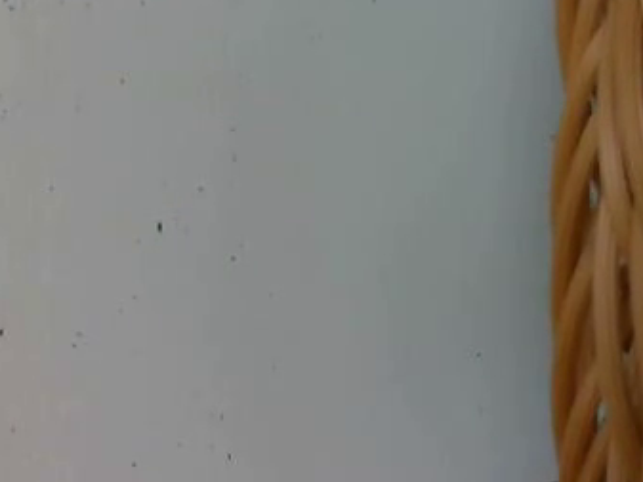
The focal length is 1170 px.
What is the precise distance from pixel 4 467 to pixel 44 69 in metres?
0.074

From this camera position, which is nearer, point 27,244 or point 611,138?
point 611,138

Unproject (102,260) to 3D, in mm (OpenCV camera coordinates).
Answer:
(-42, 4, 226)

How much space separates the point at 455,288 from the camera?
0.913ft

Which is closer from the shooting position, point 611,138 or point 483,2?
point 611,138

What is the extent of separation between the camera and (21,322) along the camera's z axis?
218 millimetres

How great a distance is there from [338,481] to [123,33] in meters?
0.107

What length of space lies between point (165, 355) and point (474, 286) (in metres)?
0.084

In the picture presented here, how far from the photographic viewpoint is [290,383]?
0.823 feet

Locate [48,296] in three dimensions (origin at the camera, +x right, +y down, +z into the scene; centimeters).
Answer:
(-5.1, 1.0, 22.0)

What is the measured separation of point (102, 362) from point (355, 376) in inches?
2.41

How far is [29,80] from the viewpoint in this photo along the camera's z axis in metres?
0.218

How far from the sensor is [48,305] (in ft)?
0.723

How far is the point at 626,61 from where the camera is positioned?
14.0cm

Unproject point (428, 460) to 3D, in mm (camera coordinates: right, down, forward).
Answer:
(25, 51, 273)

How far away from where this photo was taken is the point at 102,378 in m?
0.226

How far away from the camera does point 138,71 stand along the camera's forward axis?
0.230 metres

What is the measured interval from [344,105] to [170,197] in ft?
0.159

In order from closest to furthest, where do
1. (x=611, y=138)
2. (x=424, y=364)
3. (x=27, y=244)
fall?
(x=611, y=138) → (x=27, y=244) → (x=424, y=364)

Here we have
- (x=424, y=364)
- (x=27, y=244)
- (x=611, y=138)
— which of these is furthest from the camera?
(x=424, y=364)

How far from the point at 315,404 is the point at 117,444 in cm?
4.7

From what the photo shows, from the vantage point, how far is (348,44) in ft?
0.853

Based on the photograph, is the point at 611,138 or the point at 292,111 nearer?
the point at 611,138
